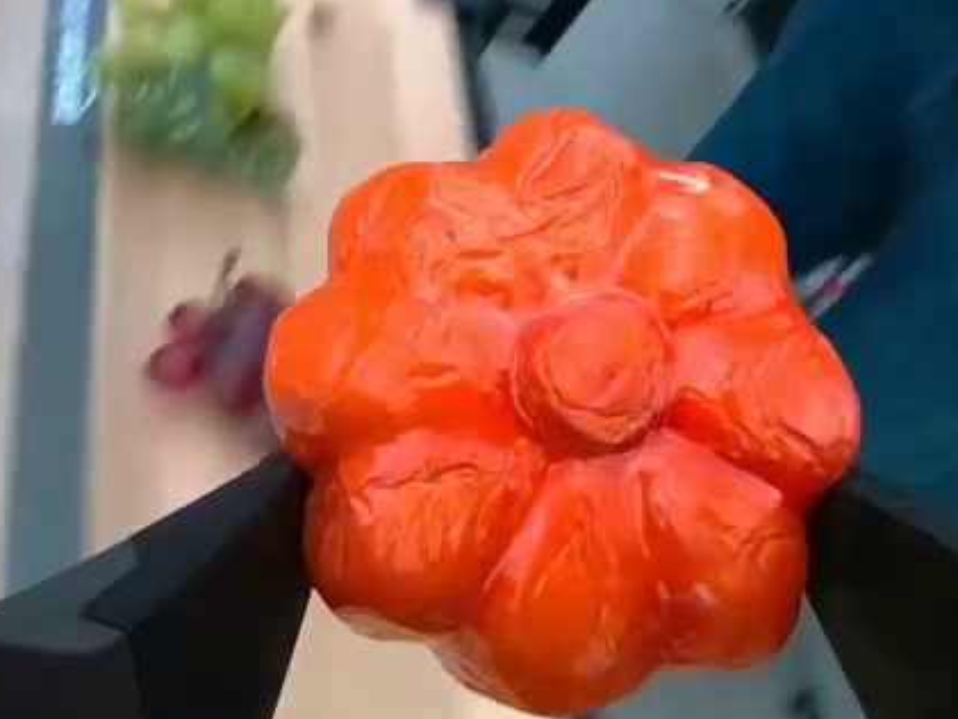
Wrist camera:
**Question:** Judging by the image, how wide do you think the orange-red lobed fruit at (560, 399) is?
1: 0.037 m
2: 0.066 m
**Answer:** 2

